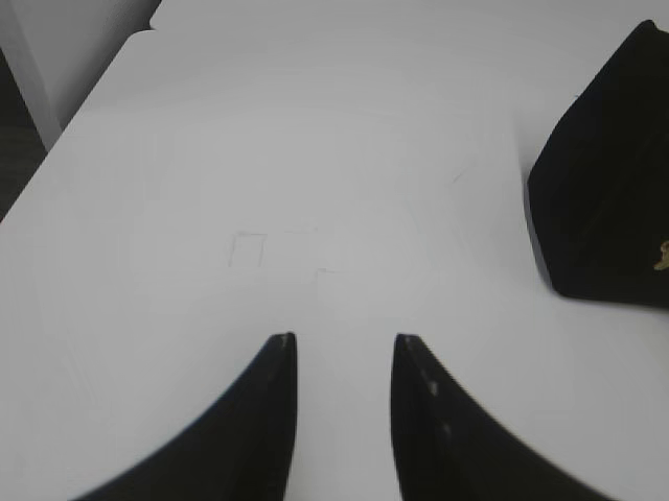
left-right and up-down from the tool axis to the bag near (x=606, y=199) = Right: 0.179 m; down: 0.027 m
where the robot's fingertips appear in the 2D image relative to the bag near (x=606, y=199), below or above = Below
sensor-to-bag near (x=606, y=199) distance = 0.350 m
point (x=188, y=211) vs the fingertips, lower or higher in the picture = Higher
